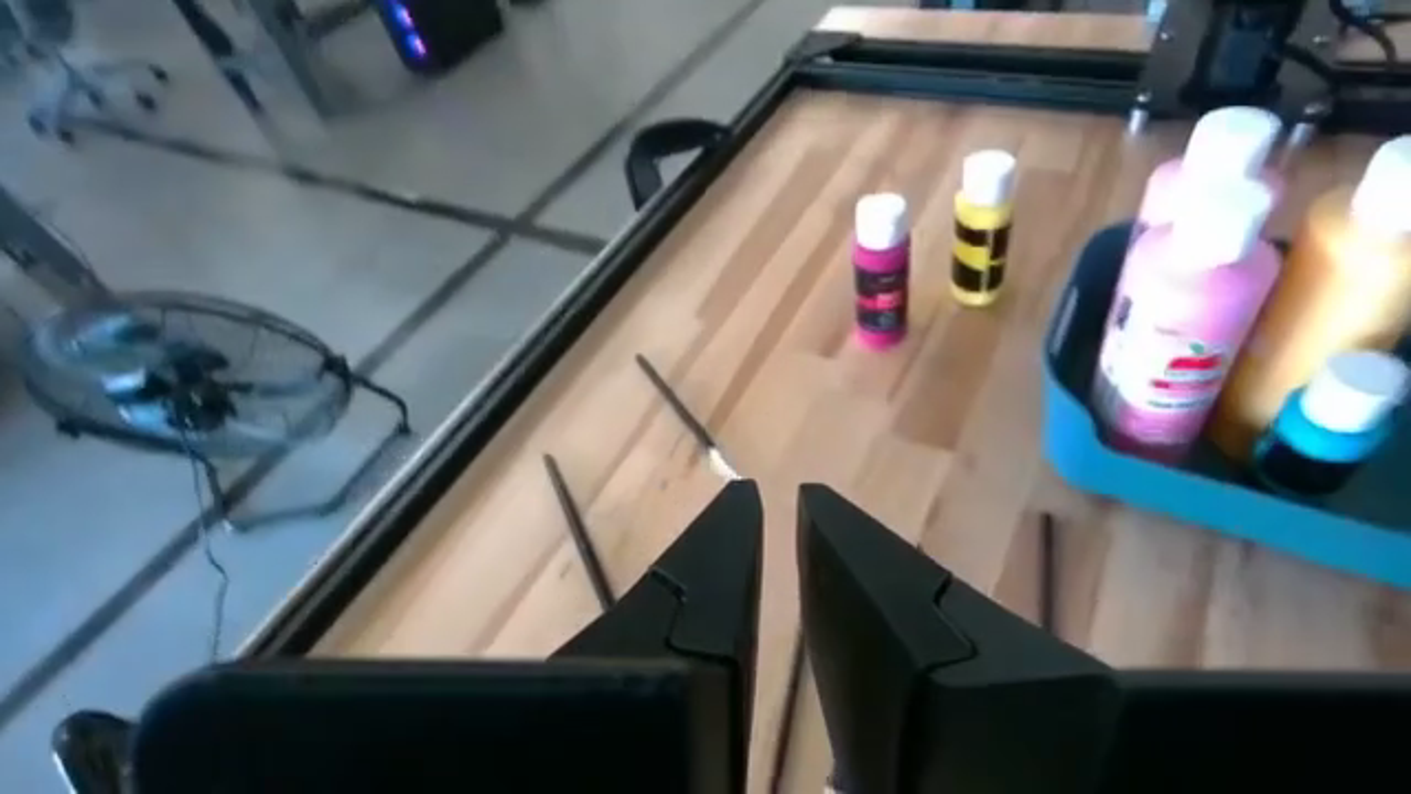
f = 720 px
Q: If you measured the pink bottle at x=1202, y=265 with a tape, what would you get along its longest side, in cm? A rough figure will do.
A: ~13 centimeters.
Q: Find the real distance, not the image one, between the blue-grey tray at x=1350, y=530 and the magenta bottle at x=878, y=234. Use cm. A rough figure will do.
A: ~25 centimeters.
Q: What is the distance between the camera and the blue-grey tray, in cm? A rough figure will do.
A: ~29 centimeters.
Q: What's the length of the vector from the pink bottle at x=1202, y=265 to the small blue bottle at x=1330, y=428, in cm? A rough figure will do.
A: ~9 centimeters.
